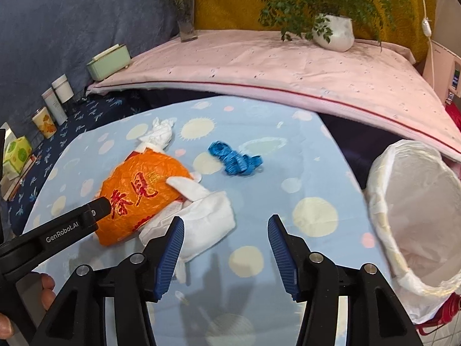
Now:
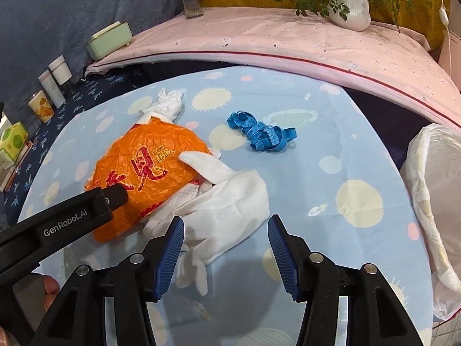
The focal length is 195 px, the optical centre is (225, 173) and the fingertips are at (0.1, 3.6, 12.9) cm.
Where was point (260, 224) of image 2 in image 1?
[228, 232]
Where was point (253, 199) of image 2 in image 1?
[219, 213]
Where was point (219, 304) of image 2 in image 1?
[196, 293]
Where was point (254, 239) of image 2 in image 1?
[224, 243]
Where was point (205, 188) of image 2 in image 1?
[186, 204]
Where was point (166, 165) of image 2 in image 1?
[157, 186]
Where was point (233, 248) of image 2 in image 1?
[207, 250]
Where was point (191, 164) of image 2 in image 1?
[175, 187]
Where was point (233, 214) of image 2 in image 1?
[205, 224]
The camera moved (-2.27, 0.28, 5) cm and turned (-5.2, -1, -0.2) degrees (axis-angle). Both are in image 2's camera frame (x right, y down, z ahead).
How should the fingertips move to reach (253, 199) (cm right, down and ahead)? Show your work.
In image 1: (219, 213)
Lens distortion: small
With the camera's turn undone = (219, 213) rotated by (5.2, 1, 0.2) degrees = (222, 195)
Shift in x = 222 - 253 = -31 px
Pixels from centre = 222 - 225 = -3 px
Depth = (focal length · move right - pixels from centre · move ahead) / shift = (195 · (-2.27) - (-3) · 5) / (-31) = (-442.65 - (-15)) / (-31) = -427.65 / (-31) = 13.8 cm
Right of the camera = (x - centre x) · depth / focal length = (253 - 225) · 13.8 / 195 = 2.0 cm
Down from the camera = (y - centre y) · depth / focal length = (199 - 173) · 13.8 / 195 = 1.8 cm
Offset = (right, down, depth) - fingertips = (2.0, 1.8, 13.8) - (0.1, 3.6, 12.9) = (1.9, -1.8, 0.9) cm
Would closing now pinch that exact spot? maybe
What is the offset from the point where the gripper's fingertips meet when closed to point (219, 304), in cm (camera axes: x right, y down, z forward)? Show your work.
In image 1: (196, 293)
Lens distortion: noticeable, but triangulation still works here
With the camera's turn undone = (196, 293) rotated by (5.2, 1, 0.2) degrees = (200, 269)
Shift in y = 269 - 304 = -35 px
Pixels from centre = 269 - 173 = 96 px
Depth = (focal length · move down - pixels from centre · move ahead) / shift = (195 · 0.28 - 96 · 5) / (-35) = (54.6 - 480) / (-35) = -425.4 / (-35) = 12.2 cm
Right of the camera ≈ -0.5 cm
Down from the camera ≈ 9.9 cm
Offset = (right, down, depth) - fingertips = (-0.5, 9.9, 12.2) - (0.1, 3.6, 12.9) = (-0.6, 6.3, -0.7) cm
Would closing now pinch that exact spot? no
